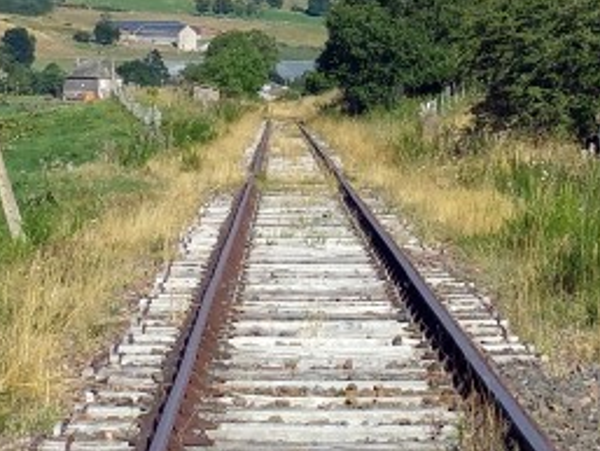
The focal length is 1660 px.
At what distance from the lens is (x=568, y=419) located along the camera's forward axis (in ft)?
28.9

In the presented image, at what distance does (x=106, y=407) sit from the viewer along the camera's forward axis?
9.21m

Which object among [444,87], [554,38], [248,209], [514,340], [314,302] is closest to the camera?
[514,340]

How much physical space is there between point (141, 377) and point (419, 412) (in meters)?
1.97

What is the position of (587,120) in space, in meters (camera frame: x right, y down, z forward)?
(4.59, -1.68, 26.36)

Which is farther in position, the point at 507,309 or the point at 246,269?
the point at 246,269

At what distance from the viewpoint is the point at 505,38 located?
2720cm

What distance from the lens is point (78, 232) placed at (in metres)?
17.4

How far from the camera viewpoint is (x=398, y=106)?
54.8 meters

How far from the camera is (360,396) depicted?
947 cm

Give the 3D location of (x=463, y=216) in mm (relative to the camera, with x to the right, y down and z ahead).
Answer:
(1878, -107, 19051)

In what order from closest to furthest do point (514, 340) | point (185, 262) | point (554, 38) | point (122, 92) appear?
point (514, 340), point (185, 262), point (554, 38), point (122, 92)

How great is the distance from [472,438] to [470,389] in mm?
1269

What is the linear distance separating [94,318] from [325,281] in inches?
116

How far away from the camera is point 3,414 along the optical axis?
29.3 feet

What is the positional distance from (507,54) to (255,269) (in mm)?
12357

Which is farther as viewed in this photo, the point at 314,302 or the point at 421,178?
the point at 421,178

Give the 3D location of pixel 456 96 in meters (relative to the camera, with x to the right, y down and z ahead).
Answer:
(4.30, -3.53, 45.49)

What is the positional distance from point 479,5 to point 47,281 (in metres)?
22.1

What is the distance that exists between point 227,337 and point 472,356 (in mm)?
2270

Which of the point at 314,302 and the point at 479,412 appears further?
the point at 314,302

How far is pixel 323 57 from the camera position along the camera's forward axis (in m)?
65.4

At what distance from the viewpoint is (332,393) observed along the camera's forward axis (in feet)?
31.3
